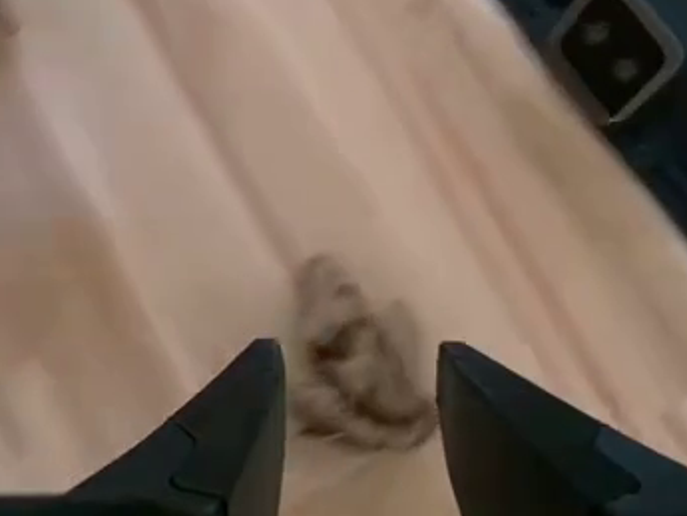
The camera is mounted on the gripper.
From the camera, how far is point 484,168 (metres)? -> 0.255
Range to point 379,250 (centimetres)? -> 23.6
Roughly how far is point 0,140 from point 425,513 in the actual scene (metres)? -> 0.199
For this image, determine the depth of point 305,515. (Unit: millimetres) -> 199
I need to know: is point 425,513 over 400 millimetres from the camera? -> no
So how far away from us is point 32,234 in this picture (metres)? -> 0.221
